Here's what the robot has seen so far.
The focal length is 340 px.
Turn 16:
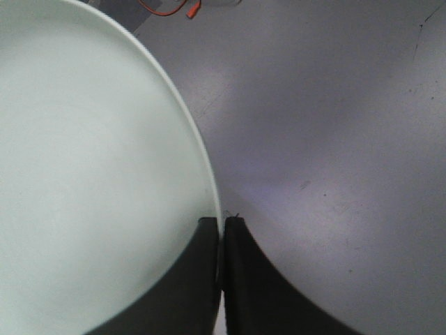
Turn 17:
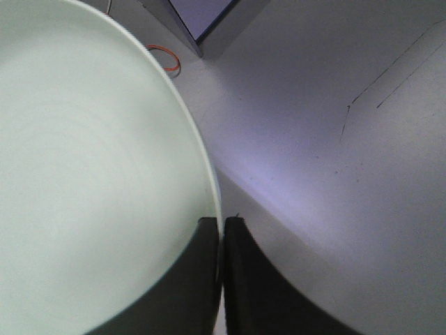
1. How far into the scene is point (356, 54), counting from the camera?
110.1 cm
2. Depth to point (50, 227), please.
16.9 cm
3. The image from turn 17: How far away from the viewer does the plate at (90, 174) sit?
16.3 cm
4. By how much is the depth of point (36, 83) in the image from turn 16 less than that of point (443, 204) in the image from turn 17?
84.3 cm
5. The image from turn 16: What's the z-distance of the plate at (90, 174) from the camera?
15.6 cm
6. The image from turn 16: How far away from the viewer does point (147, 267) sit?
15.2 cm
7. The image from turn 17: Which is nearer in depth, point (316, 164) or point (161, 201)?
Point (161, 201)
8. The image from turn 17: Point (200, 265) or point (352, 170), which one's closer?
Point (200, 265)
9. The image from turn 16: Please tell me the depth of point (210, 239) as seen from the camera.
9.7 cm
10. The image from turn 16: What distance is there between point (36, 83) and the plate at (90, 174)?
4.7 cm
